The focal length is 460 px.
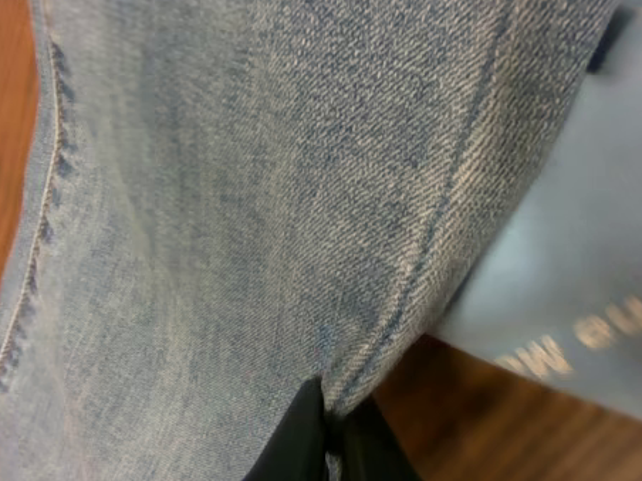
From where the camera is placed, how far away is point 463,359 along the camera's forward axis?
10.5 cm

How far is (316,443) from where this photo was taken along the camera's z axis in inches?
2.66

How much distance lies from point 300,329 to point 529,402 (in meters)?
0.054

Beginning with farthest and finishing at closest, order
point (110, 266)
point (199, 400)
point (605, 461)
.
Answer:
1. point (110, 266)
2. point (199, 400)
3. point (605, 461)

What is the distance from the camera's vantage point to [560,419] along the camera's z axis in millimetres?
95

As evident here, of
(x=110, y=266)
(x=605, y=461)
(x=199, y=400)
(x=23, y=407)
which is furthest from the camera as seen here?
(x=23, y=407)

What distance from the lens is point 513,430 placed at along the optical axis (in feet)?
0.330

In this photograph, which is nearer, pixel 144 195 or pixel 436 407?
pixel 436 407

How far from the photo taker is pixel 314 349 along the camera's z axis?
11.0cm

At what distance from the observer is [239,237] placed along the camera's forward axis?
0.409 ft

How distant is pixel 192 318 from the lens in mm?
141

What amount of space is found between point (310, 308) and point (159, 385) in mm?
73

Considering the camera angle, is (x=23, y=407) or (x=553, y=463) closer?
(x=553, y=463)

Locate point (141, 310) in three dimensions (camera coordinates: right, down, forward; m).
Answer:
(-0.060, 0.023, 0.156)

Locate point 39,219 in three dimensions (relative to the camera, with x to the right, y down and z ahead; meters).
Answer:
(-0.107, -0.008, 0.176)

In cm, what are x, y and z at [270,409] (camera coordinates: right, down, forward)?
(-1.4, 4.6, 12.6)

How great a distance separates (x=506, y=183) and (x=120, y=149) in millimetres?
126

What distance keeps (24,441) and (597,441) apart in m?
0.216

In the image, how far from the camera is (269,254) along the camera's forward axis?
0.119 m

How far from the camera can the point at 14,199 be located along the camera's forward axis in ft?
0.608

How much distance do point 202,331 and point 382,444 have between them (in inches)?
3.38

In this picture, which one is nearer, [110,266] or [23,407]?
[110,266]

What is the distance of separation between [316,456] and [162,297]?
99 millimetres
